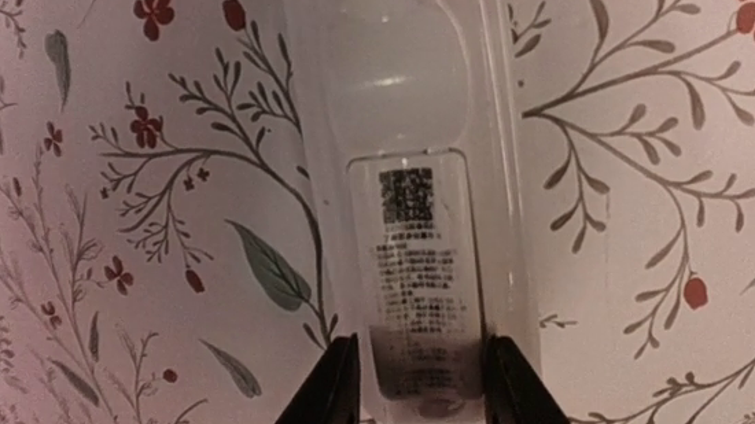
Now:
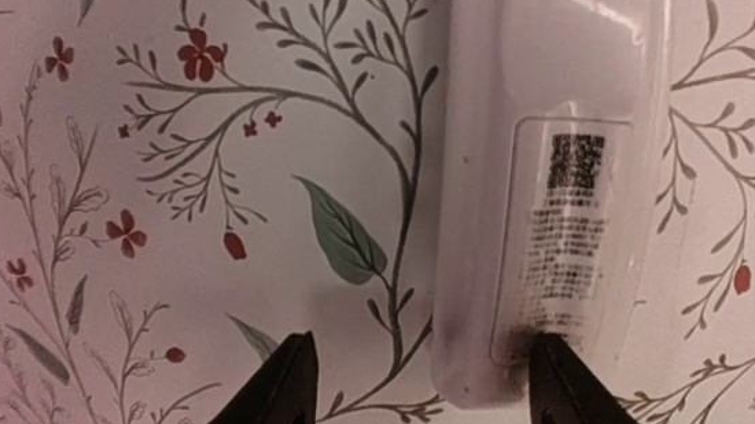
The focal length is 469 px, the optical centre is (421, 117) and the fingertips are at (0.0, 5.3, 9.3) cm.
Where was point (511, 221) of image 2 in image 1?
[360, 257]
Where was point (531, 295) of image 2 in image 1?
[398, 329]
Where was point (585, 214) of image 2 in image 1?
[431, 246]
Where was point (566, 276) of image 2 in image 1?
[430, 310]
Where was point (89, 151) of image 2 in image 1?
[84, 211]
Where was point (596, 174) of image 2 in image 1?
[431, 206]
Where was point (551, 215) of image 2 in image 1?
[397, 249]
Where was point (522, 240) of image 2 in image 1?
[373, 275]
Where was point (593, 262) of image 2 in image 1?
[452, 294]
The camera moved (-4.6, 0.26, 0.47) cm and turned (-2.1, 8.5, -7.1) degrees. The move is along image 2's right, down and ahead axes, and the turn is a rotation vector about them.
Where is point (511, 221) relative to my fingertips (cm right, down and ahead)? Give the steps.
In image 1: (360, 257)
Lens distortion: small
Without the rotation = (360, 257) rotated by (2.1, -8.5, 7.1) degrees = (272, 230)
Disparity in x = 272 - 511 = -239 px
Pixels from centre = 272 - 421 = -149 px
Depth = (focal length * move right - pixels from centre * move ahead) / disparity = (469 * (-4.6) - (-149) * 0.47) / (-239) = (-2157.4 - (-70.03)) / (-239) = -2087.37 / (-239) = 8.7 cm
Right of the camera = (x - centre x) * depth / focal length = (511 - 421) * 8.7 / 469 = 1.7 cm
Down from the camera = (y - centre y) * depth / focal length = (221 - 117) * 8.7 / 469 = 1.9 cm
Offset = (right, down, depth) - fingertips = (1.7, 1.9, 8.7) - (0.0, 5.3, 9.3) = (1.7, -3.4, -0.6) cm
Would closing now pinch that exact spot? no
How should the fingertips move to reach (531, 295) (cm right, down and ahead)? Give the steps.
In image 1: (398, 329)
Lens distortion: large, but it mostly cancels out here
Without the rotation = (398, 329) rotated by (2.1, -8.5, 7.1) degrees = (303, 304)
Disparity in x = 303 - 531 = -228 px
Pixels from centre = 303 - 421 = -118 px
Depth = (focal length * move right - pixels from centre * move ahead) / disparity = (469 * (-4.6) - (-118) * 0.47) / (-228) = (-2157.4 - (-55.46)) / (-228) = -2101.94 / (-228) = 9.2 cm
Right of the camera ≈ 2.3 cm
Down from the camera ≈ 3.7 cm
Offset = (right, down, depth) - fingertips = (2.3, 3.7, 9.2) - (0.0, 5.3, 9.3) = (2.3, -1.6, -0.1) cm
Would closing now pinch that exact spot? maybe
